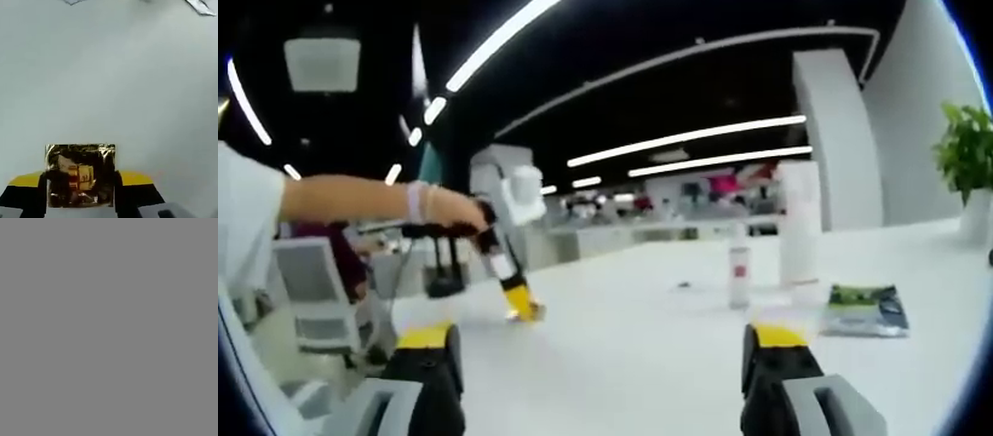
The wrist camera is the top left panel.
Find the depth of the white table at (56, 70). about 0.156 meters
Which would the camera see as farther away: the surface at (2, 148) or the surface at (55, 59)? the surface at (55, 59)
What's the camera depth reading for the surface at (124, 2)? about 0.208 meters
Please tell me the depth of the shiny gold square box at (80, 174) as seen from the camera. about 0.118 meters
Looking at this photo, what's the depth of the surface at (136, 10)? about 0.205 meters
